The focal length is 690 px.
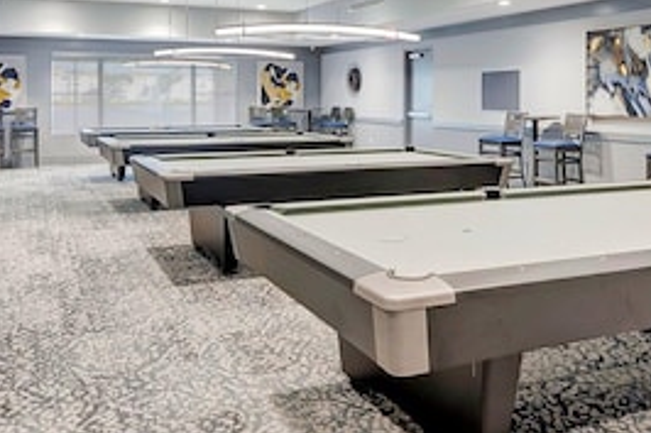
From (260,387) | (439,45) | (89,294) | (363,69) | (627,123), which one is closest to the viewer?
(260,387)

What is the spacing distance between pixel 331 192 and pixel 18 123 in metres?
9.86

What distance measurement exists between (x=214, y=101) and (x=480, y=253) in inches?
526

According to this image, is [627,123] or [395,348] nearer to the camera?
[395,348]

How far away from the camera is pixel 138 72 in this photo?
14540mm

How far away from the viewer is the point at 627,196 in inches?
155

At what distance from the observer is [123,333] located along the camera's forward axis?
3.92m

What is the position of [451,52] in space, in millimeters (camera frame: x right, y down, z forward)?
(2088, -2720, 11009)

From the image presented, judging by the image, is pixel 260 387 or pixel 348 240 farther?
pixel 260 387

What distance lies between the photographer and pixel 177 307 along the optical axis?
438 cm

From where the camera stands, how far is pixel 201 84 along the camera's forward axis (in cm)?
1499

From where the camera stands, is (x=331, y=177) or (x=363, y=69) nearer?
(x=331, y=177)

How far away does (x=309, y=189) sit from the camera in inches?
188

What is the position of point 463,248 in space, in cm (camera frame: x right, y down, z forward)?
(51, 10, 257)

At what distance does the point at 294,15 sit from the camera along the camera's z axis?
14.1m

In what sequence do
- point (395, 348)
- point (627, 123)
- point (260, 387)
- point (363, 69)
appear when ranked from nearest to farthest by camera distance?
point (395, 348) < point (260, 387) < point (627, 123) < point (363, 69)

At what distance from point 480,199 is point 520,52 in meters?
6.56

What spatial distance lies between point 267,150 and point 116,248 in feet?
5.93

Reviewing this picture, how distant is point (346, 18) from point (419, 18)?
255 centimetres

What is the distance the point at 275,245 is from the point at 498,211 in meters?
1.30

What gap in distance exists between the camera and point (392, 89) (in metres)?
12.8

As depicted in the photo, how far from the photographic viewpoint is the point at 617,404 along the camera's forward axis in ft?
9.88

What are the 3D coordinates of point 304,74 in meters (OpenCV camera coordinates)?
(-0.44, -3.29, 15.44)
